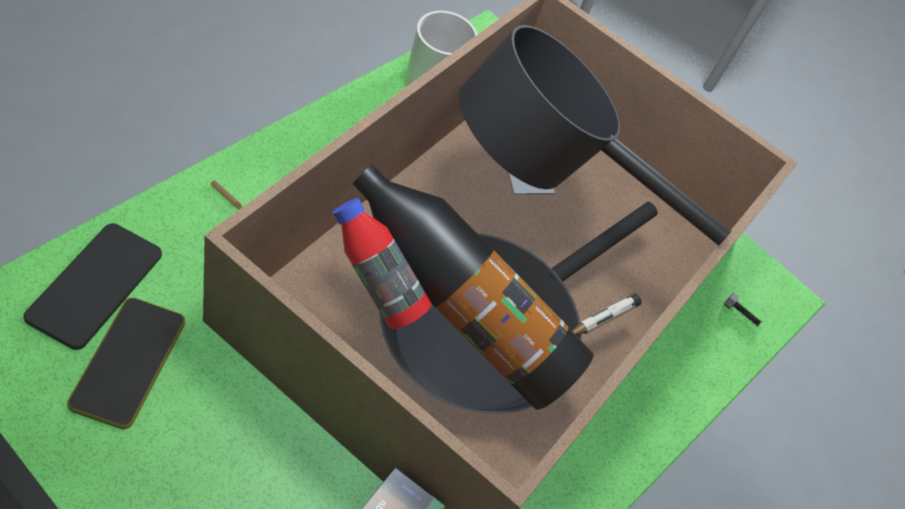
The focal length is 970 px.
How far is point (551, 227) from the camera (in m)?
1.27
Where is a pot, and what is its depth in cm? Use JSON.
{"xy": [548, 134], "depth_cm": 105.7}
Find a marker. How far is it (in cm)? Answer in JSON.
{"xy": [608, 314], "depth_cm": 113.6}
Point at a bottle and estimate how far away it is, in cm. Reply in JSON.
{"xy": [479, 291], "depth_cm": 100.0}
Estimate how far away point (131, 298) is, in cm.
107.8
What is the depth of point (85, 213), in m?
1.91
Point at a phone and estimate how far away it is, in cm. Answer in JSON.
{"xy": [92, 286], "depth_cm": 107.6}
